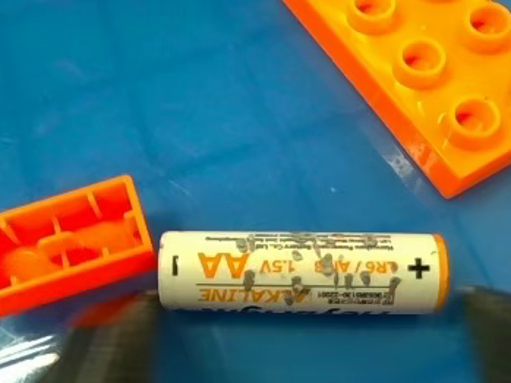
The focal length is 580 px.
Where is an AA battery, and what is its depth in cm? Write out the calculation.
Pixel: (300, 272)
Endpoints: (157, 271), (450, 274)
Size in pixels = √((450 - 157)² + (274 - 271)²) = 293 px
Actual size ≈ 5.1 cm
Distance from the camera = focal length × actual size / size in pixels = 580 × 5.1 / 293 = 10.1 cm
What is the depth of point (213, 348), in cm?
10.7
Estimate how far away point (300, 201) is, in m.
0.117
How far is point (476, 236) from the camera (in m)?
0.112
